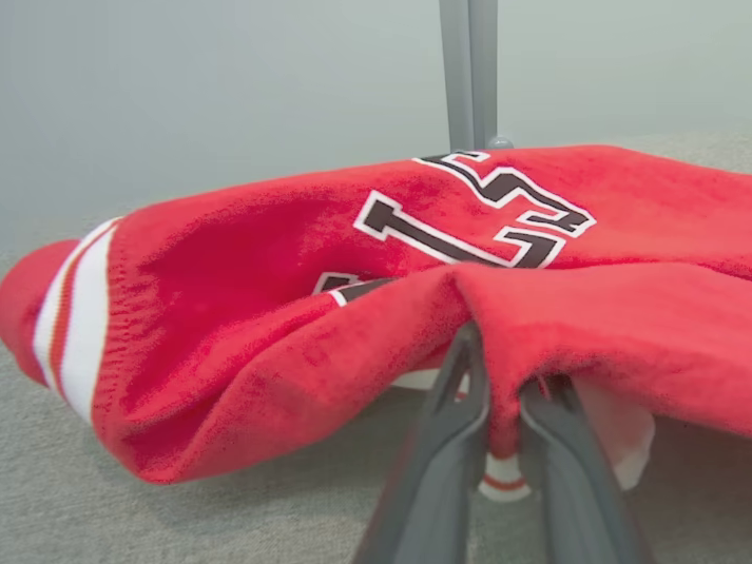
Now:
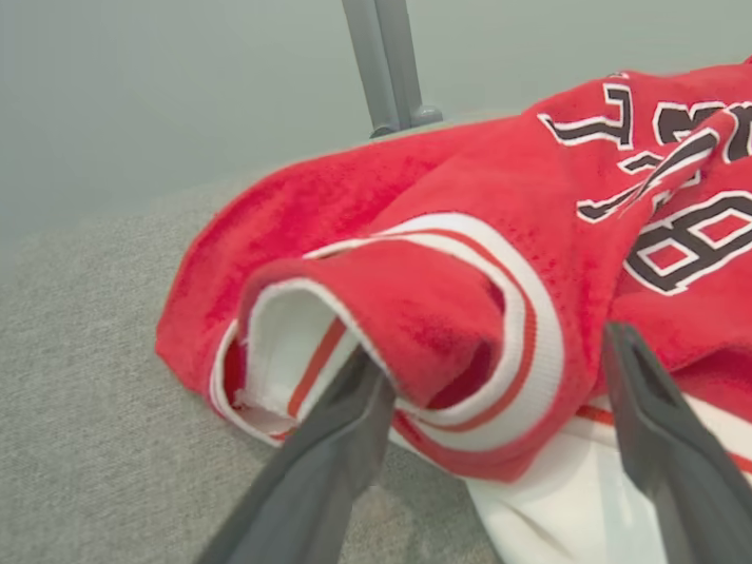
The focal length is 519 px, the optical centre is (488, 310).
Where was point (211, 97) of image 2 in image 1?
[314, 103]
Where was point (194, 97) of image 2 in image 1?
[299, 101]
